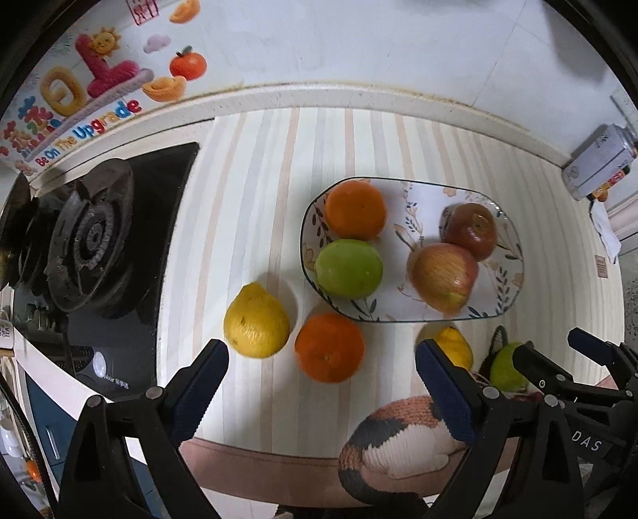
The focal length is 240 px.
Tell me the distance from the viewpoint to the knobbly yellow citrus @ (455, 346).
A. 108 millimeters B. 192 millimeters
B
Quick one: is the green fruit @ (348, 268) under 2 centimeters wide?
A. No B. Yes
A
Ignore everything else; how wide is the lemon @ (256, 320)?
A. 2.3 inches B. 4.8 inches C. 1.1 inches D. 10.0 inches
A
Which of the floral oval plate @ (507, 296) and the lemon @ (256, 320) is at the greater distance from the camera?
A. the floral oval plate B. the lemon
A
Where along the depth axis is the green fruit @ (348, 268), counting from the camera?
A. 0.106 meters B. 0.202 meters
B
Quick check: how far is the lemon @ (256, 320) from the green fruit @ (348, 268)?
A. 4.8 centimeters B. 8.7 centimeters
B
